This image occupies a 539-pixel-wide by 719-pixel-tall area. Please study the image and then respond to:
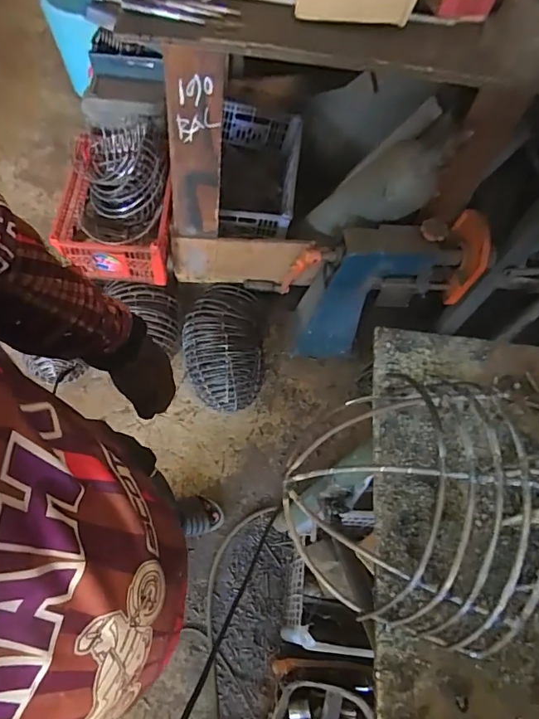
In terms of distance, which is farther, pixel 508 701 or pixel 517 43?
pixel 517 43

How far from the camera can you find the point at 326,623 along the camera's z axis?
998 millimetres

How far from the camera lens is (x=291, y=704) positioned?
0.912 m

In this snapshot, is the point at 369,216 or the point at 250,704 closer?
the point at 250,704

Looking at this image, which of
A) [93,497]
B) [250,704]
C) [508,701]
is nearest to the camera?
[93,497]

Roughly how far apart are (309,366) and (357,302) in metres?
0.255

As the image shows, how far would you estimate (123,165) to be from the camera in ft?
4.566

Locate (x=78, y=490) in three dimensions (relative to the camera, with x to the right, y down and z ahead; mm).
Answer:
(-112, 78, 250)

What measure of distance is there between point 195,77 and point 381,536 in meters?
0.978

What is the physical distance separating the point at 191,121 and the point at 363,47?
14.50 inches

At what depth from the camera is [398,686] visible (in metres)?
0.370

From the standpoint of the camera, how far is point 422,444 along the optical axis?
0.481 m

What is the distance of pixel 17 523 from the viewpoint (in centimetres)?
19.6

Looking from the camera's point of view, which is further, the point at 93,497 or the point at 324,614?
the point at 324,614

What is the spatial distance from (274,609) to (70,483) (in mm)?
1065

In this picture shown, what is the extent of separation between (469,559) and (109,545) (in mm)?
340

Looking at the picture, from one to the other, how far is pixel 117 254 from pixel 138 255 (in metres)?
0.058

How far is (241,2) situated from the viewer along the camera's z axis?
3.505ft

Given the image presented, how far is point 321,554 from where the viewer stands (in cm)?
108.0

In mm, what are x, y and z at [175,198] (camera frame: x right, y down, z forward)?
(-263, -400, 1304)

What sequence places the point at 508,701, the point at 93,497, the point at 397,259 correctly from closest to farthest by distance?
the point at 93,497 → the point at 508,701 → the point at 397,259

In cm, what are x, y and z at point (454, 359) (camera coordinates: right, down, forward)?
(19.4, 1.1, 53.8)

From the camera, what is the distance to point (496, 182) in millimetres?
1469
